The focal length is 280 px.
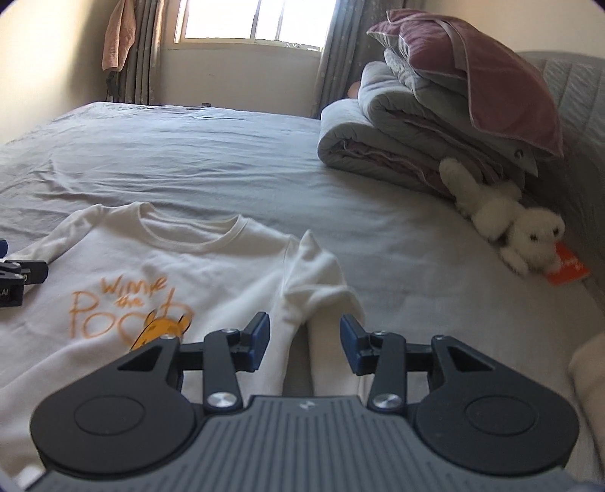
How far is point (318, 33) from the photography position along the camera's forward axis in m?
1.907

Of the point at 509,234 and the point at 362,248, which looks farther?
the point at 509,234

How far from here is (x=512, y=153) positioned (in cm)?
51.5

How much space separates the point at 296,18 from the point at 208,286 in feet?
8.485

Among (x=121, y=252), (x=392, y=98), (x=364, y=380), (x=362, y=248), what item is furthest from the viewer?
(x=392, y=98)

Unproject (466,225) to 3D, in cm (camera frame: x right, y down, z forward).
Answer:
(32.8, -5.2, 50.2)

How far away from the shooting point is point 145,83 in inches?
72.11

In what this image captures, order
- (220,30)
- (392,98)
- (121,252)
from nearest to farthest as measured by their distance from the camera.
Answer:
(121,252) < (392,98) < (220,30)

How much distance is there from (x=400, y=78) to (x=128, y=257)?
0.751 meters

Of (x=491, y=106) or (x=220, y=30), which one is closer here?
(x=491, y=106)

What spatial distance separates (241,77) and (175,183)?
208.5 centimetres

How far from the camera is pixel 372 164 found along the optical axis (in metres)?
0.638

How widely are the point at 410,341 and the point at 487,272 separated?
23.0 cm

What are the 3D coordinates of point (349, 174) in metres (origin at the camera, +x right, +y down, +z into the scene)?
(0.103, -0.179, 0.635)

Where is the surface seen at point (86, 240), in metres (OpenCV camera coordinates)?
(-0.281, -0.015, 0.282)

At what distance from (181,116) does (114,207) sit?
85.7 centimetres

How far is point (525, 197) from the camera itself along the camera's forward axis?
23.59 inches

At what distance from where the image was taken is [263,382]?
192 mm

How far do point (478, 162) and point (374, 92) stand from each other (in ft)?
1.016

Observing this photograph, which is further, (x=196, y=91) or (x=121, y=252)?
(x=196, y=91)

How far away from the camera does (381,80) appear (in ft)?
2.476

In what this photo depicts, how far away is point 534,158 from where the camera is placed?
517 millimetres

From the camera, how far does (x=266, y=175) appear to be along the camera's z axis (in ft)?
1.784
